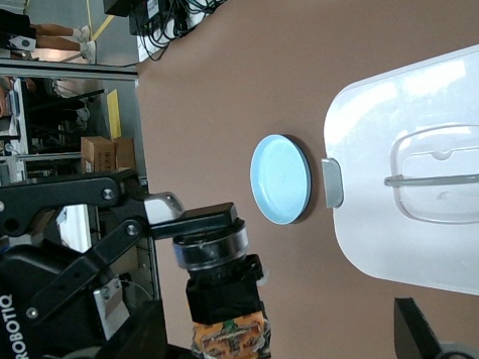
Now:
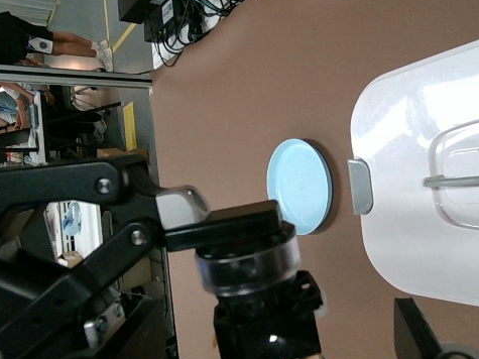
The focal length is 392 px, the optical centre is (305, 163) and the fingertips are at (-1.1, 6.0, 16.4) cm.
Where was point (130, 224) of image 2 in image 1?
[126, 220]
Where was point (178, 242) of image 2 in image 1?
[161, 233]
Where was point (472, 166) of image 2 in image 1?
[425, 168]
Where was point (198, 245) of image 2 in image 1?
[174, 235]
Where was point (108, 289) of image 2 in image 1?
[110, 268]
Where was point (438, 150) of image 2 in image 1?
[398, 153]
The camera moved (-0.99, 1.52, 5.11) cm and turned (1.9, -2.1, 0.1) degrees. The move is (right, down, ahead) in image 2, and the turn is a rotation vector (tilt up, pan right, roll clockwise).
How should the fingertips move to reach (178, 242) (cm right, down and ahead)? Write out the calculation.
Match in image 1: (161, 233)
Lens distortion: small
Without the rotation = (161, 233) rotated by (-1.9, 2.1, -0.1) degrees = (176, 246)
Parallax in y = 246 - 242 = 4 px, too small to triangulate
Estimated depth ≈ 18.1 cm
Right of the camera = (x - centre x) * depth / focal length = (178 - 305) * 18.1 / 392 = -5.9 cm
Down from the camera = (y - centre y) * depth / focal length = (242 - 163) * 18.1 / 392 = 3.6 cm
From the fingertips = (right, down, depth) - fingertips = (-5.9, 3.6, 18.1) - (-1.1, 6.0, 16.4) = (-4.8, -2.4, 1.7) cm
If I closed now, would that point be between the fingertips? no
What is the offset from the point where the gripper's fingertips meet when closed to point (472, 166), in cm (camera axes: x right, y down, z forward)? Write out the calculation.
Match in image 1: (425, 168)
Lens distortion: small
Without the rotation = (425, 168) rotated by (-1.9, 2.1, -0.1) degrees = (441, 181)
Parallax in x = 441 - 472 = -31 px
Pixels from centre = 441 - 305 = 136 px
Depth = (focal length * move right - pixels from centre * move ahead) / parallax = (392 * (-0.99) - 136 * 5.11) / (-31) = (-388.08 - 694.96) / (-31) = -1083.04 / (-31) = 34.9 cm
Right of the camera ≈ 15.0 cm
Down from the camera ≈ 0.3 cm
From the fingertips = (right, down, depth) - fingertips = (15.0, 0.3, 34.9) - (-1.1, 6.0, 16.4) = (16.1, -5.7, 18.5) cm
If I closed now, would that point be between the fingertips? no
